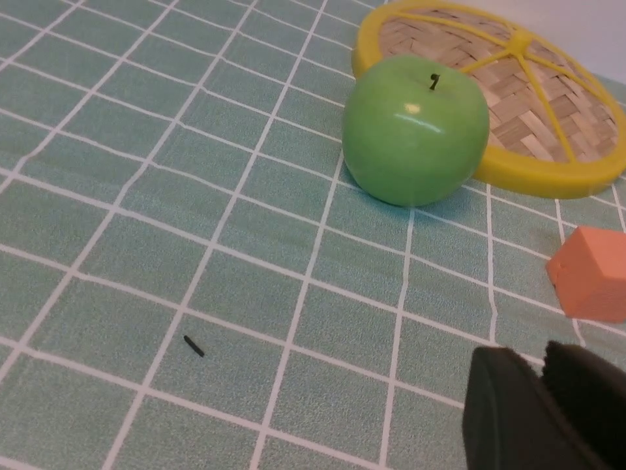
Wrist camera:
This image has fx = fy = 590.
Input: Of point (148,256) and point (398,192), which lies nearer to the camera? Tell me briefly.
Output: Point (148,256), it seems.
Input: What's the camera's distance to point (414,129)? Tell me briefly.
Output: The depth is 0.288 m.
Input: Range to point (157,369)? Tell me briefly.
Output: Roughly 0.225 m.
Input: Estimate the extra distance from the camera to point (169,365) compared with point (504,379). Tell me briefly.
Output: Something like 0.127 m.
Input: 0.51 m — is point (14,292) closer than that to the camera? Answer yes or no.
Output: yes
